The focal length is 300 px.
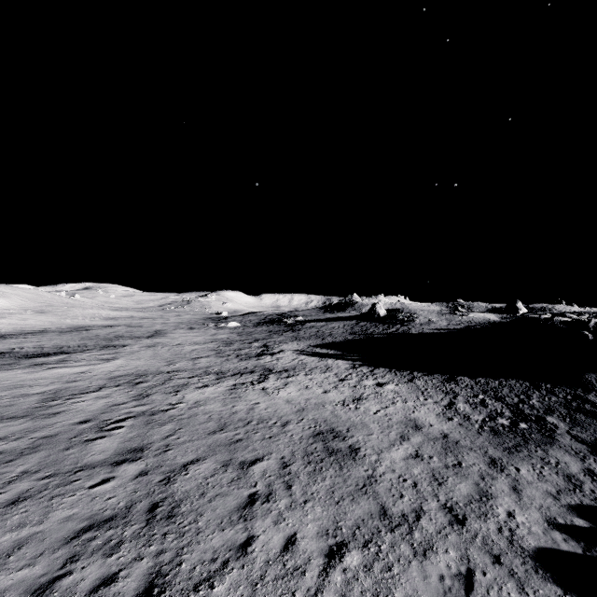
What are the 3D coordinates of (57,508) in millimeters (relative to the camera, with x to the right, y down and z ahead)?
(-6873, 5995, 8508)

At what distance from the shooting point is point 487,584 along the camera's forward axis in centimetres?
671

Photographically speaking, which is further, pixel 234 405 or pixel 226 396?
pixel 226 396

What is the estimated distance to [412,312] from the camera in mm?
64125

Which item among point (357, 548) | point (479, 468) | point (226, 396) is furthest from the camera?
point (226, 396)

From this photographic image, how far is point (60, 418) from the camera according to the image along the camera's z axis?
14.7 m

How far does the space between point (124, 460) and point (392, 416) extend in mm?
13213

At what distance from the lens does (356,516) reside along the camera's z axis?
344 inches

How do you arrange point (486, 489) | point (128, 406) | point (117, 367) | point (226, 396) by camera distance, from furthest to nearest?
point (117, 367) > point (226, 396) > point (128, 406) > point (486, 489)

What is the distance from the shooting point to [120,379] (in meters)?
22.3

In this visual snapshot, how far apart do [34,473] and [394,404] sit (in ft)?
57.5

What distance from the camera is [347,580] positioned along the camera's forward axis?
6.67 m

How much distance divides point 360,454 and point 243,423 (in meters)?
6.03

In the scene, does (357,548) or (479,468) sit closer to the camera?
(357,548)

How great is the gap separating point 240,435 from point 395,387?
1364 centimetres

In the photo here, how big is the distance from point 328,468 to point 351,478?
956 mm

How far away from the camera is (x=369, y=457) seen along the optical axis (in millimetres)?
12250

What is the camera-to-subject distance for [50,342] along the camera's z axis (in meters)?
37.6

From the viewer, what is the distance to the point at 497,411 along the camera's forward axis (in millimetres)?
17922

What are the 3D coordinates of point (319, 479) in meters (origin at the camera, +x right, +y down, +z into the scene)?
(0.74, 6.39, 10.51)

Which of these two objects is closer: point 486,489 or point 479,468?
point 486,489

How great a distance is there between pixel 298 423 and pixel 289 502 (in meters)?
6.28

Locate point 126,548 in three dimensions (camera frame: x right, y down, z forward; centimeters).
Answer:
(-420, 609, 728)
